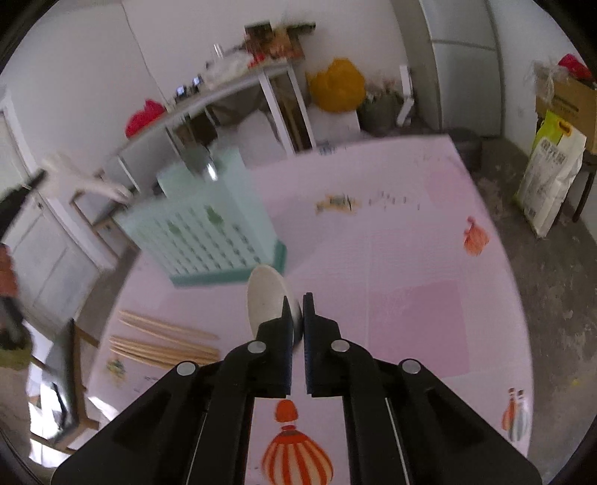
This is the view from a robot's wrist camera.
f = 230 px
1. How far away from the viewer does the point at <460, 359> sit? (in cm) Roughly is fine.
14 centimeters
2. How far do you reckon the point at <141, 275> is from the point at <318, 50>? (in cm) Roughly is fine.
206 centimeters
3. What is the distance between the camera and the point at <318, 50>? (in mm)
1406 millimeters
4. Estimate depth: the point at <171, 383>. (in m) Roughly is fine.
0.06 meters
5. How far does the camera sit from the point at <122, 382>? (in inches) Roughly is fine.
8 inches
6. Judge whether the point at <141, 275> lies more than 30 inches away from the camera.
no
